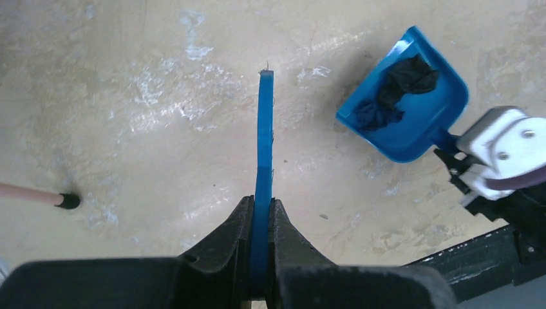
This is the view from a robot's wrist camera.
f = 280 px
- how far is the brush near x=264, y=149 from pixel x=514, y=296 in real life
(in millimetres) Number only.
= 619
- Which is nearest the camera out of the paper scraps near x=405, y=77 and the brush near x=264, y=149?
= brush
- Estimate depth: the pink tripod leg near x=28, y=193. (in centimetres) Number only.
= 29.8
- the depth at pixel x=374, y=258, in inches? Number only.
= 17.8
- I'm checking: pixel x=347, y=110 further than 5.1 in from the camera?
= yep
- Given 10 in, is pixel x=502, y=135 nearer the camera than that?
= yep
